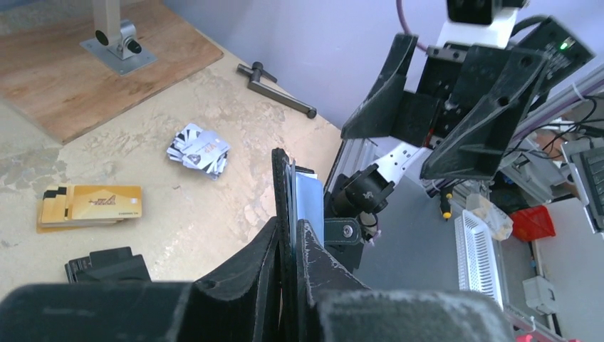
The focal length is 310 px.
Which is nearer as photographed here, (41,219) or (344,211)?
(41,219)

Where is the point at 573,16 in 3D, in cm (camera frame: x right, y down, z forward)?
(50.2, -29.5, 57.2)

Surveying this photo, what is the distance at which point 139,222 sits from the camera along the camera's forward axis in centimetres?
48.3

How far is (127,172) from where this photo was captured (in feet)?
1.692

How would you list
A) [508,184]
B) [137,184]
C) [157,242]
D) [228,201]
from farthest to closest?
[508,184] > [228,201] > [137,184] > [157,242]

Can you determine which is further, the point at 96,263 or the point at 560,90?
the point at 560,90

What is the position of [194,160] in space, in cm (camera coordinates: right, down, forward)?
(-20.3, -2.3, 55.3)

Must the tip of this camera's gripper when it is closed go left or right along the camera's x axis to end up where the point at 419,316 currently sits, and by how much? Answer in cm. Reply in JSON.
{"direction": "right", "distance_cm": 2.0}

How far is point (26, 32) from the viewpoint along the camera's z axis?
548mm

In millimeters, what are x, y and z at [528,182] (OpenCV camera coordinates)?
(923, 35, 1263)

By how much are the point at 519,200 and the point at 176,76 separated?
5.143 feet

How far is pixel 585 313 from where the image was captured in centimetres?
212.8

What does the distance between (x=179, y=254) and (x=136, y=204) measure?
10.2 centimetres

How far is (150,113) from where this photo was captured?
1.959 ft

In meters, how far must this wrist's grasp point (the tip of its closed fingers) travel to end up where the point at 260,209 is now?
0.468

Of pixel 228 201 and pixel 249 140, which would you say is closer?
pixel 228 201

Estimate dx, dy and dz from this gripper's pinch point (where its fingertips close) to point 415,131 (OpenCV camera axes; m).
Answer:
(0.114, -0.065, 0.150)

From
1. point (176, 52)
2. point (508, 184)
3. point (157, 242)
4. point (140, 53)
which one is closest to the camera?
point (157, 242)

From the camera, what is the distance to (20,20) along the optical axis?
0.556 m

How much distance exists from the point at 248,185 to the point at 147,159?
0.629ft

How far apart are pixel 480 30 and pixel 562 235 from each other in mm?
3087

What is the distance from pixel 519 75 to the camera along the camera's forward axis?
0.218m

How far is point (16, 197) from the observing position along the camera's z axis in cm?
42.1

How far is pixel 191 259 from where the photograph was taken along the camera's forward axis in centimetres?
49.1

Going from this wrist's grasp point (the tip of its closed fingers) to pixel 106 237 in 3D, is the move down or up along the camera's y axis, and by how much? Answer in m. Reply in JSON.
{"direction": "down", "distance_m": 0.070}

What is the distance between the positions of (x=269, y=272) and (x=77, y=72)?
2.165 feet

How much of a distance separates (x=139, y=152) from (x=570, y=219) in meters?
3.231
